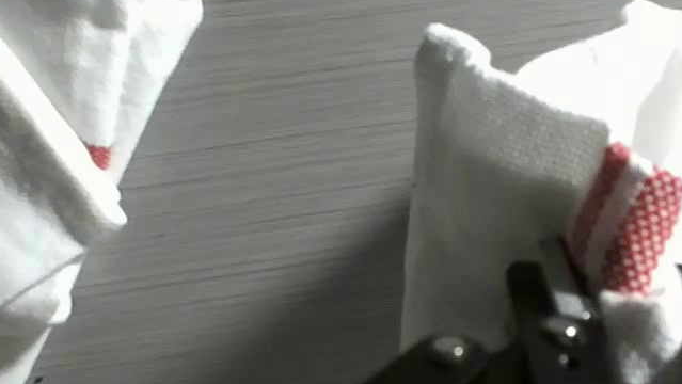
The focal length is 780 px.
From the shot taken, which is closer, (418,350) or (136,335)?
(418,350)

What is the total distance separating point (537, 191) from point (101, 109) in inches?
6.88

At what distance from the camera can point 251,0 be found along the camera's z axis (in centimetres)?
29.2

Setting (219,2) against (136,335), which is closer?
(219,2)

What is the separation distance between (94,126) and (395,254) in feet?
0.396

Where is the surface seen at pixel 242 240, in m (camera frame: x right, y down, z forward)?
(-0.038, 0.019, 0.319)

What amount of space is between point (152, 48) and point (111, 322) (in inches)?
4.61

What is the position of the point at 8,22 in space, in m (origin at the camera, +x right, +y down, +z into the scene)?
(-0.108, -0.056, 0.279)

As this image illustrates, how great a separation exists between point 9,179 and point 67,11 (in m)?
0.062

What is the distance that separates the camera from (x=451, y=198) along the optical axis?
0.579ft

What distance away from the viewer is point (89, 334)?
13.17 inches

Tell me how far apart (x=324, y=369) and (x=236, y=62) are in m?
0.132

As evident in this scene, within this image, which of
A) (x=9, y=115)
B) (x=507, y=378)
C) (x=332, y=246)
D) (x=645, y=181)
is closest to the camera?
(x=507, y=378)

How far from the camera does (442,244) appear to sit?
7.16 inches

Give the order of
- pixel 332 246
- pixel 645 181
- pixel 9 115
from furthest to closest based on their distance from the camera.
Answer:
pixel 332 246 > pixel 9 115 > pixel 645 181

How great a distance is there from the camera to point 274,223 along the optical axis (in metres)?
0.316

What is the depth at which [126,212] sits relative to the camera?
31.8 centimetres

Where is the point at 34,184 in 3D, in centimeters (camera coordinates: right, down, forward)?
(-10.3, -0.3, 28.5)

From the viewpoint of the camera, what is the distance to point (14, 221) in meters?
0.289

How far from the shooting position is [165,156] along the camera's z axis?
0.310 m

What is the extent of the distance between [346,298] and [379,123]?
0.075m

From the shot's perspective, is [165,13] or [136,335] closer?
[165,13]

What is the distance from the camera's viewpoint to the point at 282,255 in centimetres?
32.0
